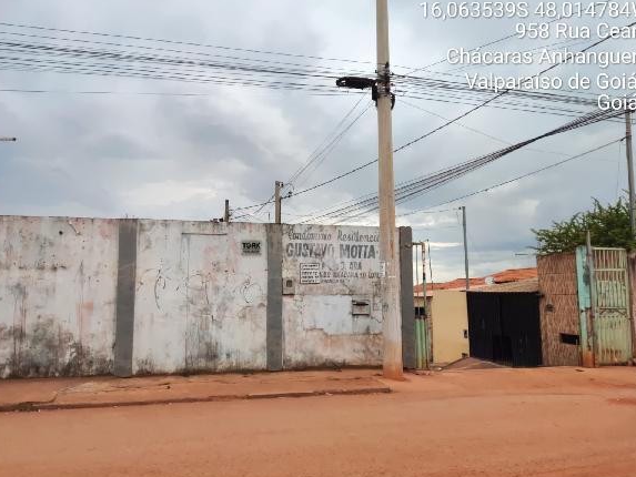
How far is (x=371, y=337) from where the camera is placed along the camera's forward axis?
1130 centimetres

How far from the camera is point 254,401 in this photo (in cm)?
836

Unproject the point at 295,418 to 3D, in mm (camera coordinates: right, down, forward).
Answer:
(-308, 2510, 7108)

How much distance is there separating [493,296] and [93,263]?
552 inches

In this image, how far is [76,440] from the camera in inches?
235

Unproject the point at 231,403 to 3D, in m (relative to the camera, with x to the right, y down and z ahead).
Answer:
(-1.38, 2.62, 8.14)

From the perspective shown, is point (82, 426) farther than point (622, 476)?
Yes

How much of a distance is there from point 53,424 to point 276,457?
3.39 metres

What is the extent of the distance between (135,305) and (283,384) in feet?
11.0

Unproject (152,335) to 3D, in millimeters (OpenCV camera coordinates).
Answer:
(-3272, 1924, 10135)

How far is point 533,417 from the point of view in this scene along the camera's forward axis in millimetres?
7272

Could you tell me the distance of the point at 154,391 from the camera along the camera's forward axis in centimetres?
868

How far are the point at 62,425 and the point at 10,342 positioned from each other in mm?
3782

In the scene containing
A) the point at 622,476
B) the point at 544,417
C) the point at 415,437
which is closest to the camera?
the point at 622,476

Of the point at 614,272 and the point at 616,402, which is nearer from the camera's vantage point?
the point at 616,402

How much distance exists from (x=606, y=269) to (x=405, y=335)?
5.72 meters

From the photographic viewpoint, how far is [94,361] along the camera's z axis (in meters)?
9.86

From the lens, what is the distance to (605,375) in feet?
36.9

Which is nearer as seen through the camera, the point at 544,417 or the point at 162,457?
the point at 162,457

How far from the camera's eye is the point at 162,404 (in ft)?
26.3

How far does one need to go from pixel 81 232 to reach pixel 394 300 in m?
6.32

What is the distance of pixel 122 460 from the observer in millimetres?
5229

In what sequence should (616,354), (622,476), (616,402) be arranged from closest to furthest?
(622,476)
(616,402)
(616,354)
